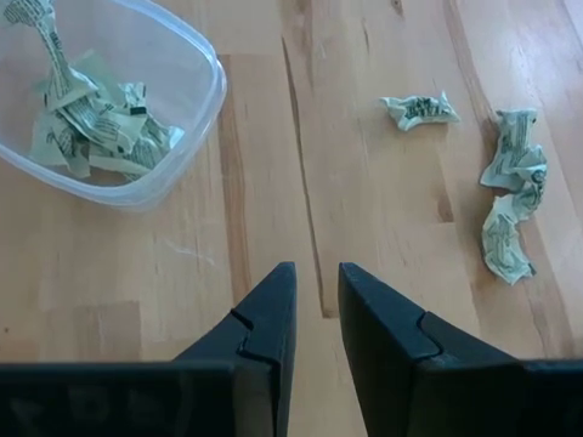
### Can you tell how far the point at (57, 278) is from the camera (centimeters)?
18.0 centimetres

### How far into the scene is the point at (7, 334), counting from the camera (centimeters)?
17.0 centimetres

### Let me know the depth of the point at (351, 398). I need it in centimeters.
19.3 centimetres

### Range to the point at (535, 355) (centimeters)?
21.9 centimetres

